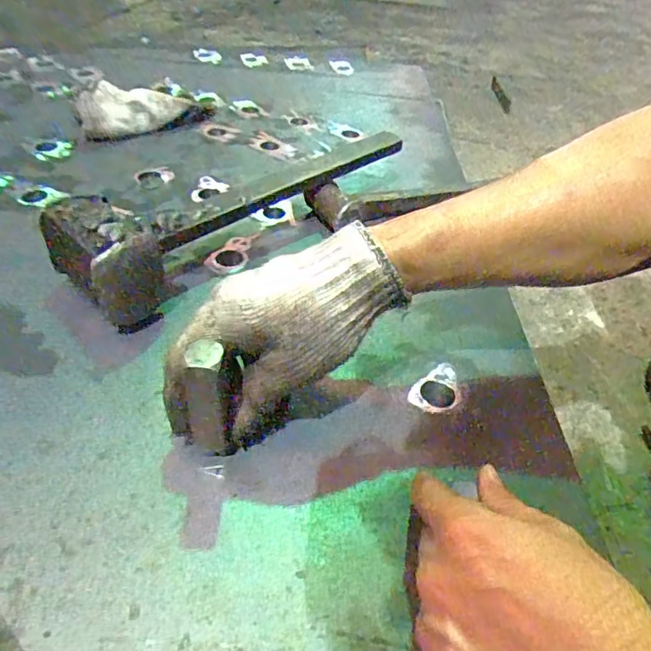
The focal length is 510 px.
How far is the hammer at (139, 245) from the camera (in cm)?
46.9
